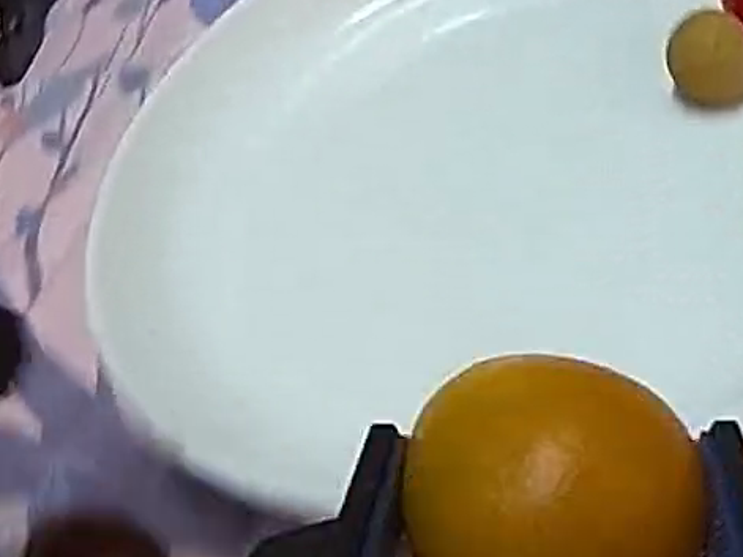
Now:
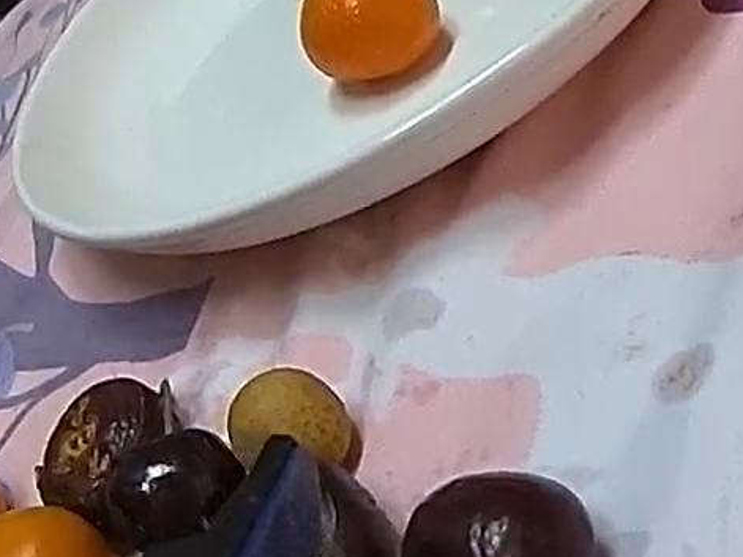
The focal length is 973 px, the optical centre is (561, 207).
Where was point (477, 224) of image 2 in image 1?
hidden
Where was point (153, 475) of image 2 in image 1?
out of view
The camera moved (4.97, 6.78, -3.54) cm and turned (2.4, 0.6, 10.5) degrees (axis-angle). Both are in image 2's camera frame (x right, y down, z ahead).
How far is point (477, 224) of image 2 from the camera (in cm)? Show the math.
Same point in image 1: hidden, so can't triangulate
Depth by eye ~ 22.4 cm
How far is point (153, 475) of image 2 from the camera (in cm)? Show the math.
Same point in image 1: out of view, so can't triangulate
Depth by eye ~ 17.9 cm
